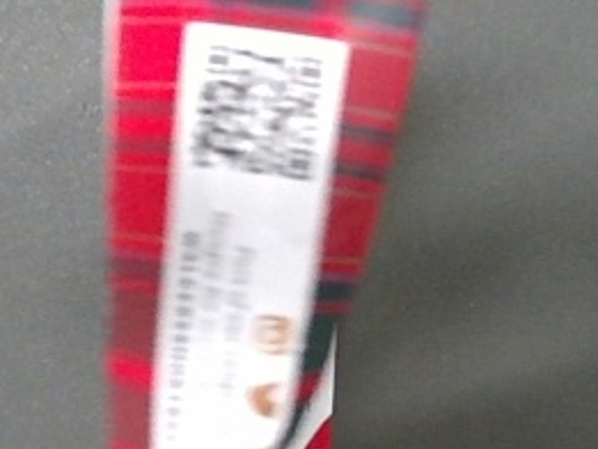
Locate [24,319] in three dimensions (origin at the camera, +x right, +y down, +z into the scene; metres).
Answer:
(-0.067, 0.023, 0.212)

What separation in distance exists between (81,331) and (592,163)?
13.0cm

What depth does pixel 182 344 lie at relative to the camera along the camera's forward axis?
118 mm

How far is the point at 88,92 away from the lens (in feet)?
0.684

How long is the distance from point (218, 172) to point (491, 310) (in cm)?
12.4

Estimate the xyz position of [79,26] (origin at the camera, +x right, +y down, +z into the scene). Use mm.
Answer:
(-52, -46, 207)

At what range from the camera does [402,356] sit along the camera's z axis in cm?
22.0

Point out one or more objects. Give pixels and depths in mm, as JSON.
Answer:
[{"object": "red cookie box", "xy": [246, 308], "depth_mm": 117}]

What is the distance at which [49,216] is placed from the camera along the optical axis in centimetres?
21.0

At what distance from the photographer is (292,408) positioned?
0.403 feet

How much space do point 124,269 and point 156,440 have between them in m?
0.024

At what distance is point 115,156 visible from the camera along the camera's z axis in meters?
0.117

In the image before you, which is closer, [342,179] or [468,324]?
[342,179]

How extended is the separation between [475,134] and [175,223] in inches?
4.65

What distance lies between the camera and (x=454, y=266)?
21.9cm

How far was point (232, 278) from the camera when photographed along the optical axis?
11.7 centimetres

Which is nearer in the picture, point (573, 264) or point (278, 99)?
point (278, 99)

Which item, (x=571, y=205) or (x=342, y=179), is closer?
(x=342, y=179)
